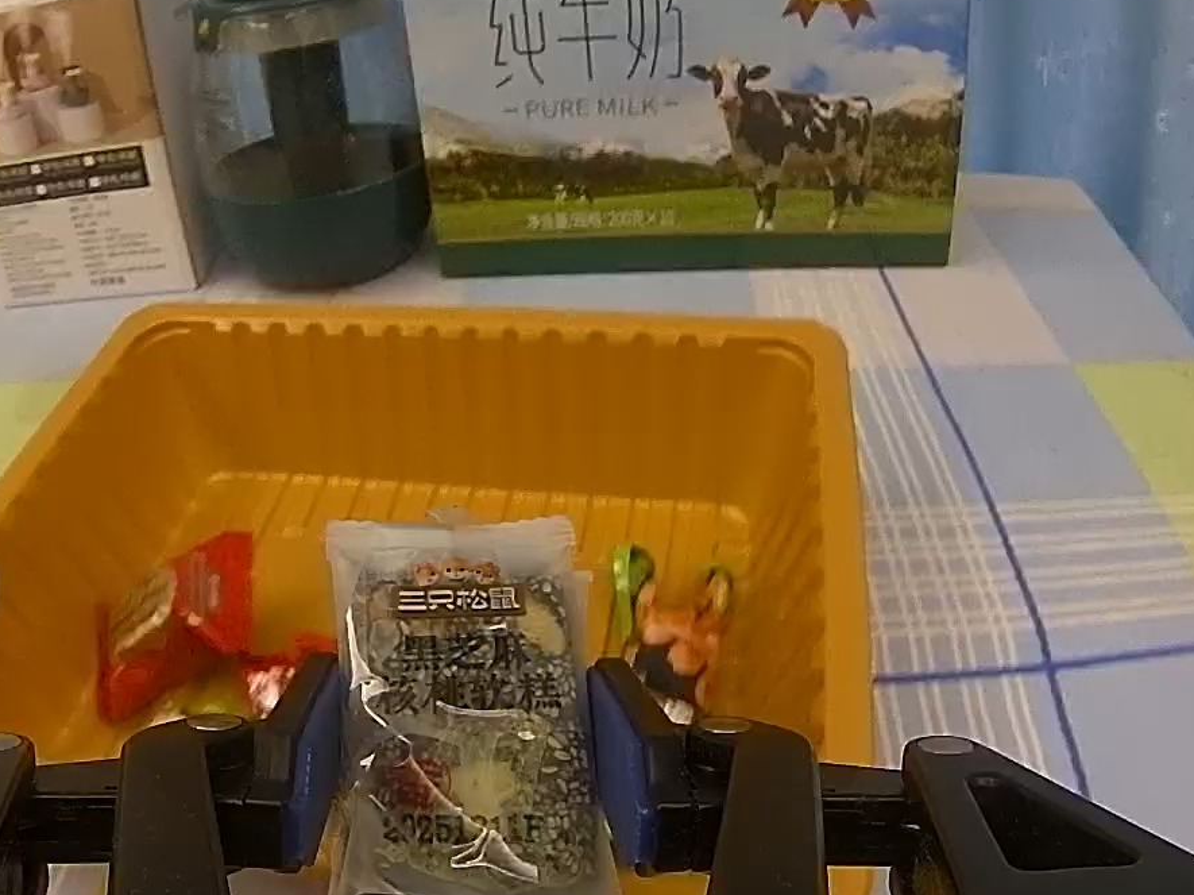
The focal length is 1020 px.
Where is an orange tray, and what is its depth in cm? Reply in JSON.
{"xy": [688, 439], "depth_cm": 35.0}
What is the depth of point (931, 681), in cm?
29.1
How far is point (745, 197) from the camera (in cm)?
48.3
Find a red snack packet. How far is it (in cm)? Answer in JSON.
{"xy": [186, 616], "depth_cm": 30.1}
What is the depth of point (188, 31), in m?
0.526
